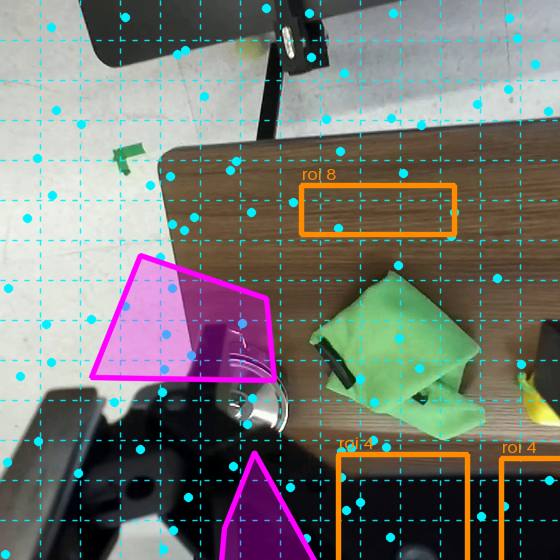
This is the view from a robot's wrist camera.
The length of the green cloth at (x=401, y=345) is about 153 millimeters.
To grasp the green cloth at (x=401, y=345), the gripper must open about 102 millimeters.
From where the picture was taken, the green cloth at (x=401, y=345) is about 460 millimeters away.
